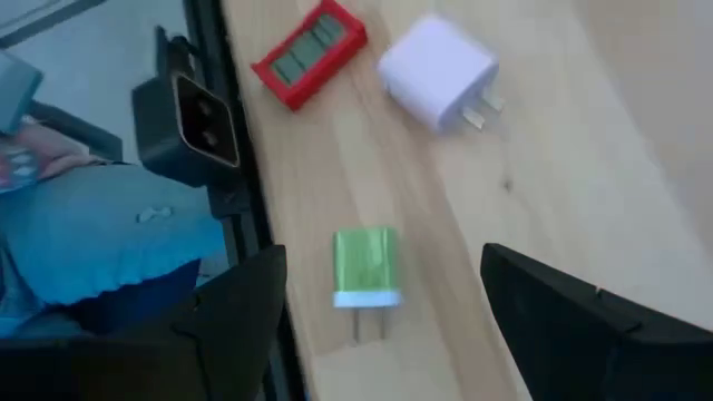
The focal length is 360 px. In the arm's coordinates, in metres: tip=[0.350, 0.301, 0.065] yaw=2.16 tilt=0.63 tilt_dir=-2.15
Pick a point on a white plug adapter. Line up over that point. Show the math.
White plug adapter: at (437, 69)
Going straight down, the gripper lands at: (417, 266)
Gap right in the image ≈ 0.015 m
Gap up in the image ≈ 0.091 m
Image right, in the arm's axes = (cos(yaw), sin(yaw)) = (cos(2.16), sin(2.16)) = (-0.556, 0.831)
Image up, in the arm's axes = (-sin(yaw), cos(yaw)) = (-0.831, -0.556)
Move = gap right · image right + gap up · image up = 0.015 · (-0.556, 0.831) + 0.091 · (-0.831, -0.556) = (-0.084, -0.038) m
New position = tip + move = (0.350, 0.301) + (-0.084, -0.038) = (0.266, 0.263) m
Length of the move = √((-0.084)² + (-0.038)²) = 0.092 m
Already lined up (within 0.02 m)? 0.092 ≥ 0.02, so no
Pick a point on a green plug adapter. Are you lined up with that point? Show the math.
Green plug adapter: at (364, 265)
Going straight down, the gripper lands at: (417, 266)
Gap right in the image ≈ -0.019 m
Gap up in the image ≈ 0.000 m
Image right, in the arm's axes = (cos(yaw), sin(yaw)) = (cos(2.16), sin(2.16)) = (-0.556, 0.831)
Image up, in the arm's axes = (-sin(yaw), cos(yaw)) = (-0.831, -0.556)
Move = gap right · image right + gap up · image up = -0.019 · (-0.556, 0.831) + 0.000 · (-0.831, -0.556) = (0.011, -0.016) m
New position = tip + move = (0.350, 0.301) + (0.011, -0.016) = (0.361, 0.285) m
Length of the move = √(0.011² + (-0.016)²) = 0.019 m
Lined up (within 0.02 m)? 0.019 < 0.02, so yes
